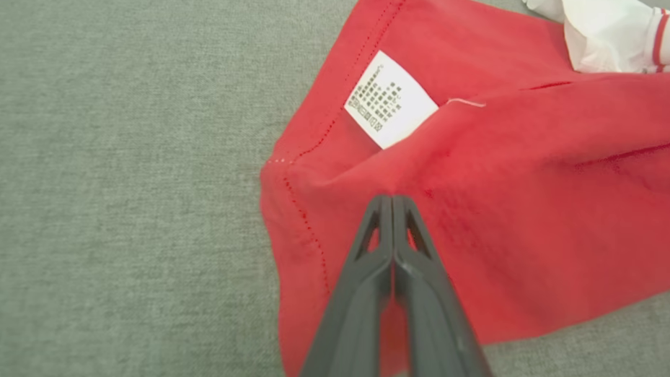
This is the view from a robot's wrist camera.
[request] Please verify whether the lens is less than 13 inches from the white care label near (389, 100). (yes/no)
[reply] Yes
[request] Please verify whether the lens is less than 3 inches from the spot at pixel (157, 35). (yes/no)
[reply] No
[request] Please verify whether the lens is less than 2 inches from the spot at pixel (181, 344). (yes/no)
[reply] No
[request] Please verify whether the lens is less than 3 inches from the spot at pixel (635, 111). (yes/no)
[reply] No
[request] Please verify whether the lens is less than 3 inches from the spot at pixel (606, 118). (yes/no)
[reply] No
